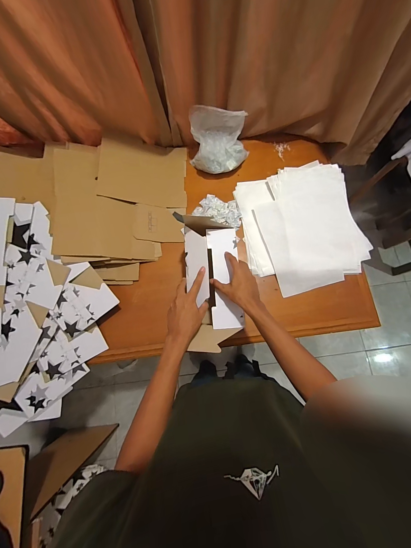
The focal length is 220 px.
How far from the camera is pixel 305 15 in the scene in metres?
0.517

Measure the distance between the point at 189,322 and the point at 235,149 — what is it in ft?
2.189

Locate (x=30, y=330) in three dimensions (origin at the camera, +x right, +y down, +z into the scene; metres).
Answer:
(-0.530, 0.172, 0.669)

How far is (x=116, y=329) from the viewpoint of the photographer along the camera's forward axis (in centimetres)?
74.8

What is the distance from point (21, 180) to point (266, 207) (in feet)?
2.804

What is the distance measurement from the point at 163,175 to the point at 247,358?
1.162 meters

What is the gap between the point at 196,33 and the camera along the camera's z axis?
56.6 cm

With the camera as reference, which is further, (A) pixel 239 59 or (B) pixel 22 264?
(B) pixel 22 264

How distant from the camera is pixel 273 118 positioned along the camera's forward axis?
0.808 meters

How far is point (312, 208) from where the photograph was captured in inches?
31.27

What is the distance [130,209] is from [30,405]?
0.693 meters

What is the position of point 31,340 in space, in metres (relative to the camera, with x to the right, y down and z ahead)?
(-0.525, 0.202, 0.669)

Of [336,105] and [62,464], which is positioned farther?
[62,464]

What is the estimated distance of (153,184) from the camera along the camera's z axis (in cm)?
84.0

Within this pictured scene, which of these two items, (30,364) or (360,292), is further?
(360,292)

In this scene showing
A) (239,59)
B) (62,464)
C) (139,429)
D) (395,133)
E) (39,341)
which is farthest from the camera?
(395,133)

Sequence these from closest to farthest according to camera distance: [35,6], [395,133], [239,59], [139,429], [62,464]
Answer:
[139,429] < [35,6] < [239,59] < [62,464] < [395,133]

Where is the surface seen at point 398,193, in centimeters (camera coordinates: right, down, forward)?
(132.0, -54.8, 150.9)

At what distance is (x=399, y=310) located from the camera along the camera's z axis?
1.489 m

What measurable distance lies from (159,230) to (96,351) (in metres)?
0.465

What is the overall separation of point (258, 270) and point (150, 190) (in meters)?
0.497

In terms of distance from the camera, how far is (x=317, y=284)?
750 millimetres

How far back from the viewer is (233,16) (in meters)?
0.516
